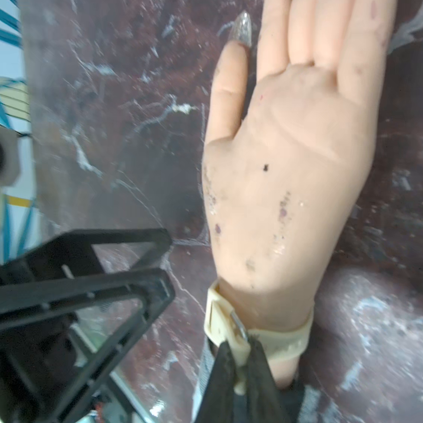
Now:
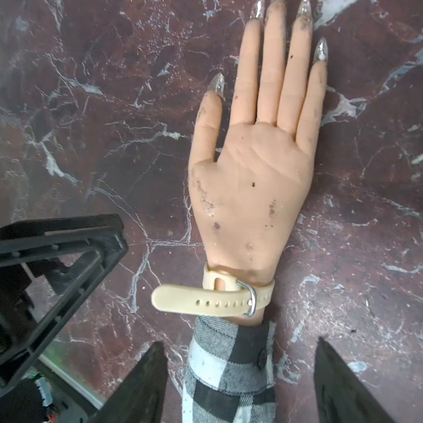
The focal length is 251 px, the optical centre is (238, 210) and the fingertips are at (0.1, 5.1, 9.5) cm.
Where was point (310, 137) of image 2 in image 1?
[361, 66]
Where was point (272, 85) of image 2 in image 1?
out of view
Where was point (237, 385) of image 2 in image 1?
out of view
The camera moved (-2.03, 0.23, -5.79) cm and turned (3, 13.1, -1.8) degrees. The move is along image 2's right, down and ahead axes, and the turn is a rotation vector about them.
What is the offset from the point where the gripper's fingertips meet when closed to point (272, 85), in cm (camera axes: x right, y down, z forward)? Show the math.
In image 1: out of view, so can't triangulate
Depth ~ 17.0 cm
Right of the camera ~ 2.3 cm
Down from the camera ~ -7.9 cm
From the fingertips = (right, down, depth) - fingertips = (2.3, -7.9, 17.0) - (0.1, 5.1, 9.5) = (2.2, -13.0, 7.5) cm
If I closed now, would that point be between the fingertips? no
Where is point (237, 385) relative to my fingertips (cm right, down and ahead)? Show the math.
In image 1: out of view, so can't triangulate
Depth ~ 16.0 cm
Right of the camera ~ 0.0 cm
Down from the camera ~ 10.4 cm
From the fingertips = (right, down, depth) - fingertips = (0.0, 10.4, 16.0) - (0.1, 5.1, 9.5) = (-0.1, 5.3, 6.5) cm
If I closed now, would that point be between the fingertips? no
